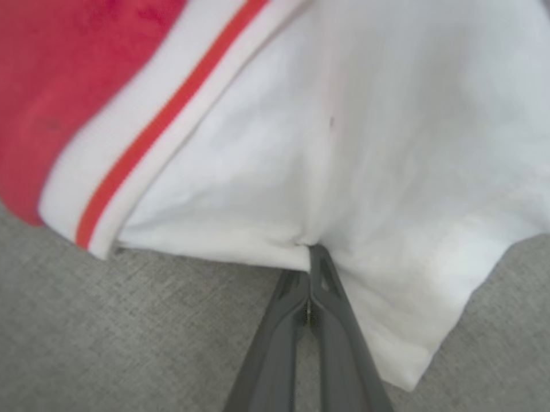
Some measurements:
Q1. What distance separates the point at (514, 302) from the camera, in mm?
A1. 90 mm

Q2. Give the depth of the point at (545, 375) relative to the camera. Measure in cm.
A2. 9 cm

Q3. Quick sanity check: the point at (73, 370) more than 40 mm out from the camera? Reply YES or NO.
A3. YES

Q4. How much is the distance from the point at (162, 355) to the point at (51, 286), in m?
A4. 0.04 m

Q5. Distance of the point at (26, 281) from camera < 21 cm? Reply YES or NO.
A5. YES

